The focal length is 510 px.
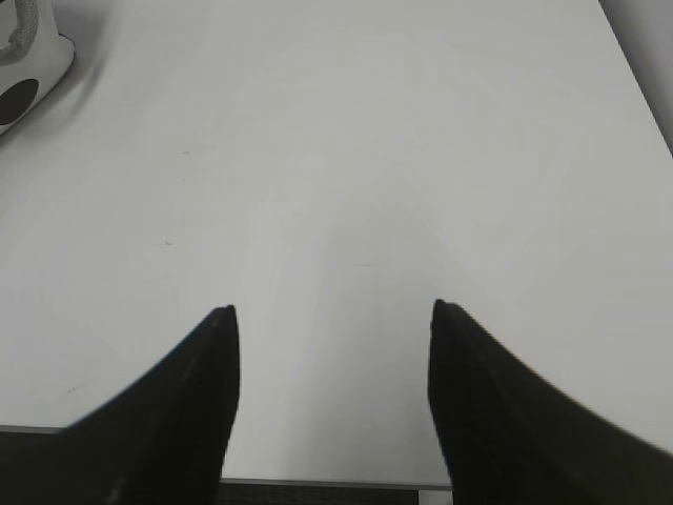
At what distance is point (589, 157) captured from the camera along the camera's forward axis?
45.3cm

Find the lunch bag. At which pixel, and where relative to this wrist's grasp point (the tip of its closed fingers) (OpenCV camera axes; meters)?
(25, 73), offset (-0.268, -0.163, 0.325)

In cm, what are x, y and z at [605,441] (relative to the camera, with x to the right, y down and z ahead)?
(3.5, 2.7, 6.8)

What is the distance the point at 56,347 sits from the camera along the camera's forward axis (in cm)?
34.7

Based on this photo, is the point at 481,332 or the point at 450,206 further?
the point at 450,206

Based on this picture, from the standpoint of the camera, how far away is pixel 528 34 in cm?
55.7

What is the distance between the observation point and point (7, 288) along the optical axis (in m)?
0.372

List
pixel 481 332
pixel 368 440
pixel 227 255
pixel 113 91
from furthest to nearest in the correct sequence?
pixel 113 91 → pixel 227 255 → pixel 368 440 → pixel 481 332

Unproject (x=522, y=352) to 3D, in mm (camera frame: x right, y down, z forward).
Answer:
(123, 80, 348)

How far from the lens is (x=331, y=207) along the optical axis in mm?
418

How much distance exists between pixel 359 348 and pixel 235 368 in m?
0.242

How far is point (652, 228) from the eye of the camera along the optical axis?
40.9 centimetres

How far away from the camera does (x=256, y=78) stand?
1.677ft

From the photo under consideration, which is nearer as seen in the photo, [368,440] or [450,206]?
[368,440]

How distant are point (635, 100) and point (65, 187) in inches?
20.50

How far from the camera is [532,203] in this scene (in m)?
0.422

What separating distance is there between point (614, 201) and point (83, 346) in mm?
416

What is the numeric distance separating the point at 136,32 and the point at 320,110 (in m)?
0.232
